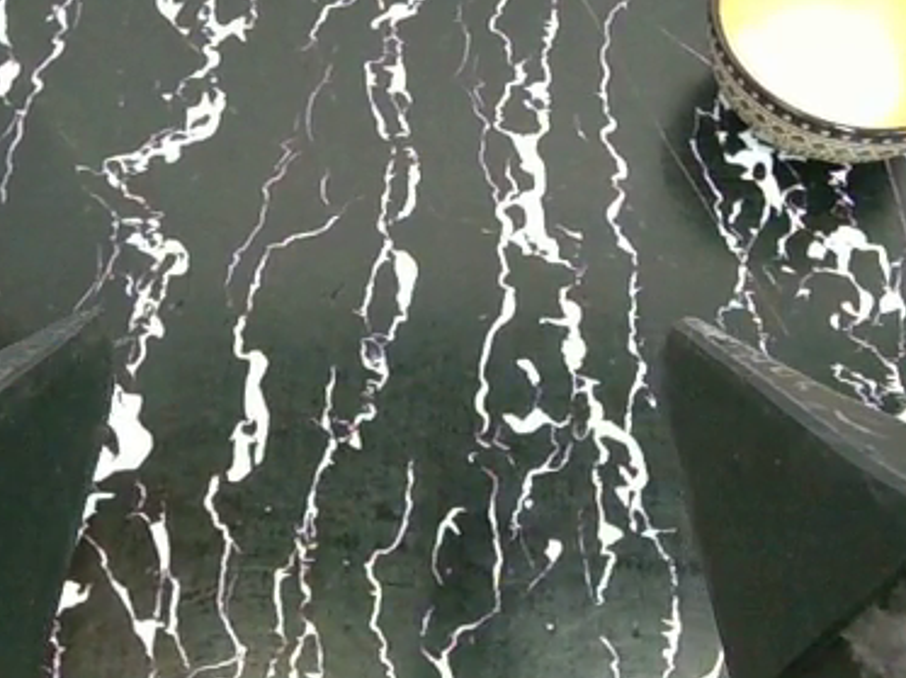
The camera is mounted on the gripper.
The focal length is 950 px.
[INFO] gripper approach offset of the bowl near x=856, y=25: 243 millimeters
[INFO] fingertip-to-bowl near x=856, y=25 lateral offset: 197 millimeters to the right
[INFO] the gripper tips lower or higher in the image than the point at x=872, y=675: higher
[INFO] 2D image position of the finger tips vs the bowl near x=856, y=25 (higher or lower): lower
